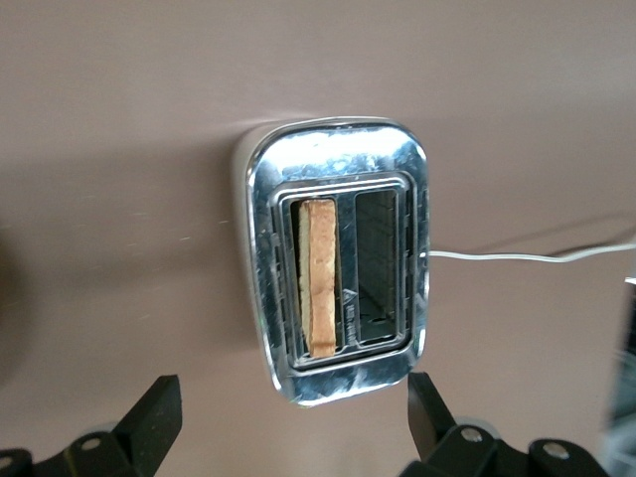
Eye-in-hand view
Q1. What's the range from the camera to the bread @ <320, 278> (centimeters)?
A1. The estimated depth of the bread @ <320, 278> from the camera is 28.4 centimeters.

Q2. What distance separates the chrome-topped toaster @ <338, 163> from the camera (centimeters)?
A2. Relative to the camera, the chrome-topped toaster @ <338, 163> sits at a depth of 29.0 centimeters.

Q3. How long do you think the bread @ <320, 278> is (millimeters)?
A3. The actual length of the bread @ <320, 278> is close to 126 millimeters.

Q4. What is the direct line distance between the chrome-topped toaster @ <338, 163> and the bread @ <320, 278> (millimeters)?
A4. A straight line from the chrome-topped toaster @ <338, 163> to the bread @ <320, 278> would be 87 millimeters long.

